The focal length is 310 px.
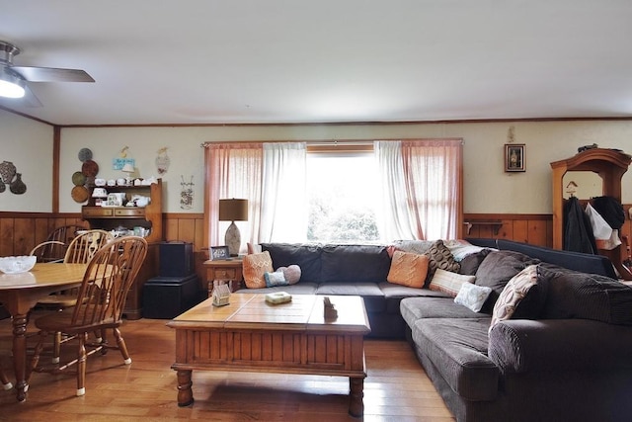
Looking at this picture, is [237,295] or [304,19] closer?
[304,19]

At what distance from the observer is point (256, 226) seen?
3949 millimetres

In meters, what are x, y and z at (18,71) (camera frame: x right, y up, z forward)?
(-2.10, 0.98, 2.21)

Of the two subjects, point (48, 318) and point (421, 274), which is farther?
point (421, 274)

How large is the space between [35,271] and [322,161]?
9.90ft

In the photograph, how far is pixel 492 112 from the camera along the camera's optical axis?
361 cm

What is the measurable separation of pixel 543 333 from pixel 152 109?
13.2 feet

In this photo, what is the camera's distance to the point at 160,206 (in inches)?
158

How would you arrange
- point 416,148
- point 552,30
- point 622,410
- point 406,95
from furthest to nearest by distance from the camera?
point 416,148 > point 406,95 > point 552,30 > point 622,410

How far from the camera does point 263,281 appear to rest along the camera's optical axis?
318cm

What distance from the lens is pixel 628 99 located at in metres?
3.22

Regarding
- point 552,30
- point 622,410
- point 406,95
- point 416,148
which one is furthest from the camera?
point 416,148

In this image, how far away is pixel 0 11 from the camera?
72.1 inches

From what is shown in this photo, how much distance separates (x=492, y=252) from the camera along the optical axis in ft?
8.79

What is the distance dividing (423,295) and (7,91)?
12.1 feet

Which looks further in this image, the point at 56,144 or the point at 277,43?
the point at 56,144

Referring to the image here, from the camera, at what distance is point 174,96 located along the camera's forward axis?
3.18 m

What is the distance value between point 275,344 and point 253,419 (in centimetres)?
41

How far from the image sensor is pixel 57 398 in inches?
78.0

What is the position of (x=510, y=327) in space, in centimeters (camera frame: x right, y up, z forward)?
(97, -58, 156)

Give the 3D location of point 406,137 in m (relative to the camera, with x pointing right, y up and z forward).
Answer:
(1.14, 0.92, 3.95)

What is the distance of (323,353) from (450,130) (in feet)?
10.6

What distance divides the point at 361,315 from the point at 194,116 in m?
3.12
